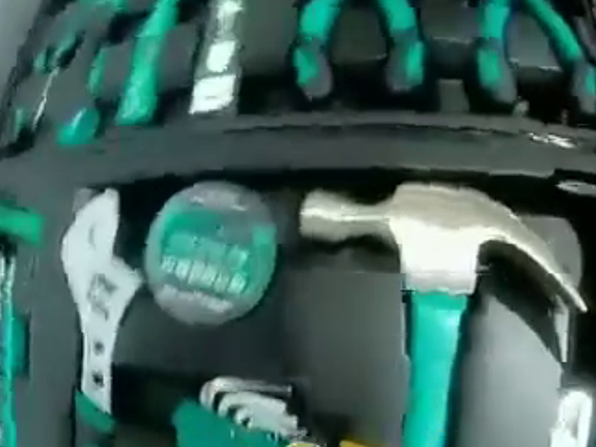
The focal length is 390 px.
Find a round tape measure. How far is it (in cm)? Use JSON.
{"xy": [211, 253], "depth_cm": 14.3}
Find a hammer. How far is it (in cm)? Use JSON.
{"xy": [436, 226], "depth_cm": 13.4}
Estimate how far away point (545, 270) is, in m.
0.12
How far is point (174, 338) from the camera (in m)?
0.15
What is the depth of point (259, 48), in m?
0.16
